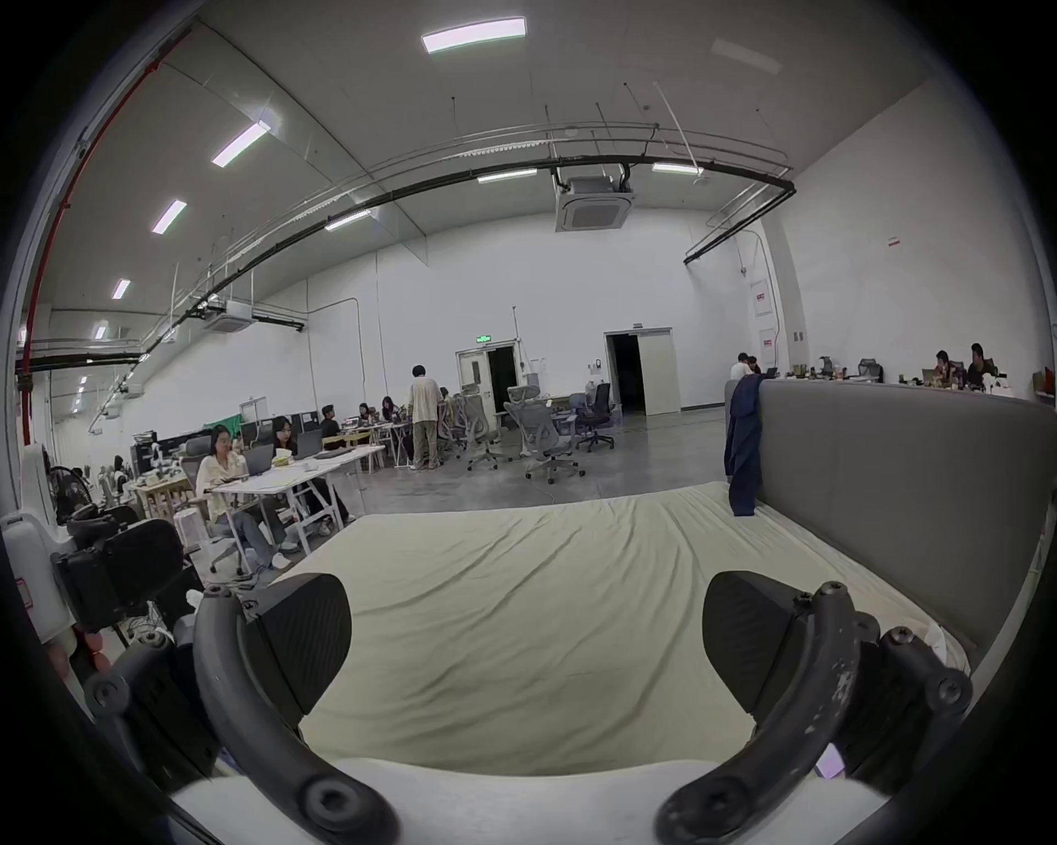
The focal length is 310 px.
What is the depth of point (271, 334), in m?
7.569
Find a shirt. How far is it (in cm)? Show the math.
Location: (424, 400)
Opposite edges: (424, 376), (424, 421)
Span in pixels = 421 - 376 = 45 px
Physical span ≈ 74.9 cm
Distance = focal length * physical span / span in pixels = 310 * 74.9 / 45 = 516.0 cm
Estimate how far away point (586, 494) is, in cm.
290.0
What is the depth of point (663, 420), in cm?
646.6
